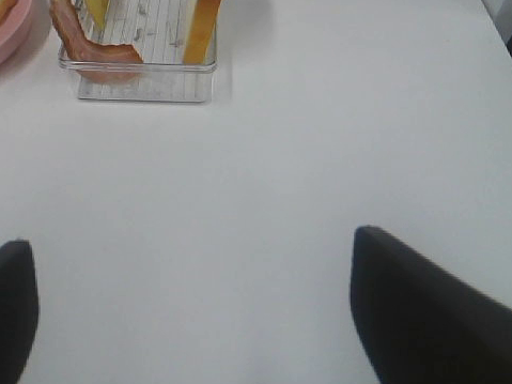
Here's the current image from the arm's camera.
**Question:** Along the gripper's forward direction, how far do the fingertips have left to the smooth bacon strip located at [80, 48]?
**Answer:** 346 mm ahead.

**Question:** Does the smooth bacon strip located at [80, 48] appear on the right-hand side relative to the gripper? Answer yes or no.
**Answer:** No

